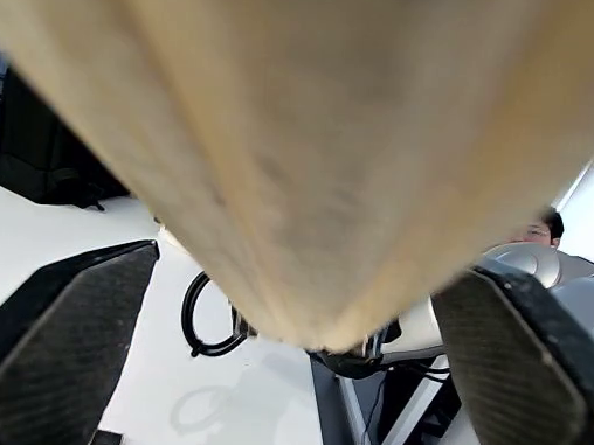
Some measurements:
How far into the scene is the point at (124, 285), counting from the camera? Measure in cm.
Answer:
8.3
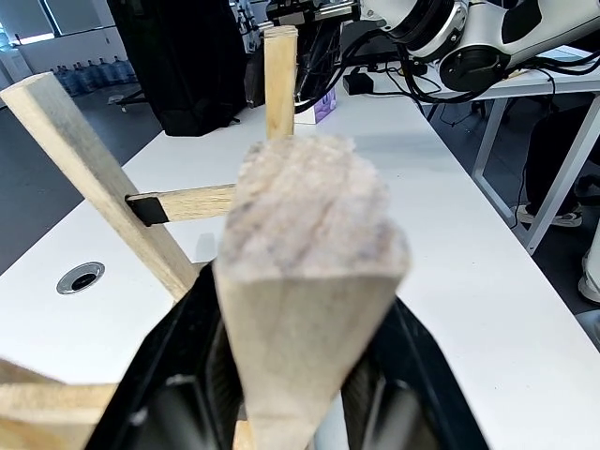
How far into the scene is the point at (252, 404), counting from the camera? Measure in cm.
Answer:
6.9
